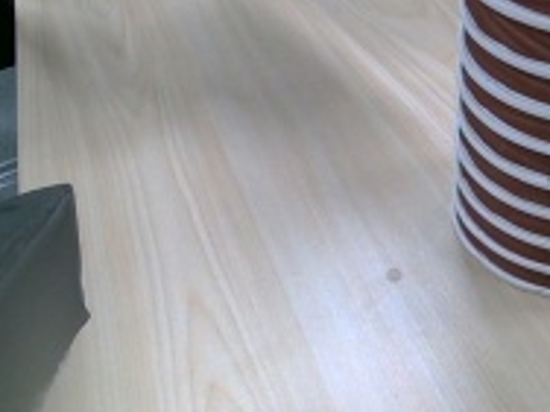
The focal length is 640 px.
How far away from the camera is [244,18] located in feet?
1.366

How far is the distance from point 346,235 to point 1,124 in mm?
1433

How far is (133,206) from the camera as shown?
309 millimetres

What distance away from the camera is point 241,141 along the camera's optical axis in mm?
328

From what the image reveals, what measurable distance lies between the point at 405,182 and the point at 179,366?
12.7cm

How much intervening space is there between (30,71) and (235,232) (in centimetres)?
22.1

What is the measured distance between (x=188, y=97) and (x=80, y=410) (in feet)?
0.620

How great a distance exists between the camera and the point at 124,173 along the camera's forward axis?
0.327 meters

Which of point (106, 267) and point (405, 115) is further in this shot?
point (405, 115)

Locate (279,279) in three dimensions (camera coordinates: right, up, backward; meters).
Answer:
(0.002, -0.030, -0.264)

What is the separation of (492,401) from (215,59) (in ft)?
0.843

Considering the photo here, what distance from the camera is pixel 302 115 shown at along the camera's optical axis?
13.19 inches

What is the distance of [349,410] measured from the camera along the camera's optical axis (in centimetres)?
22.0

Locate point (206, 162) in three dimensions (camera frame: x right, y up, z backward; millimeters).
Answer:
(-35, 22, -322)

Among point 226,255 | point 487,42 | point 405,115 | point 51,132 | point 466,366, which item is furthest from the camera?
point 51,132

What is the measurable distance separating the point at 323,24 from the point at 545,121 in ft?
0.764

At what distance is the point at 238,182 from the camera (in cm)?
30.8

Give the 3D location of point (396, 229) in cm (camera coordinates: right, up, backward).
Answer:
(5.1, -1.0, -27.1)

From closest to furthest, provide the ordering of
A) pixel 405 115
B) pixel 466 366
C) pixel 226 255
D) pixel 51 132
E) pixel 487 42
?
pixel 487 42, pixel 466 366, pixel 226 255, pixel 405 115, pixel 51 132

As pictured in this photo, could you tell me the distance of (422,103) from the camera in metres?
0.326

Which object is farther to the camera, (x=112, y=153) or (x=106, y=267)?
(x=112, y=153)

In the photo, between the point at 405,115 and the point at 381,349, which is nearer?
the point at 381,349

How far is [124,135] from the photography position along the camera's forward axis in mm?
350
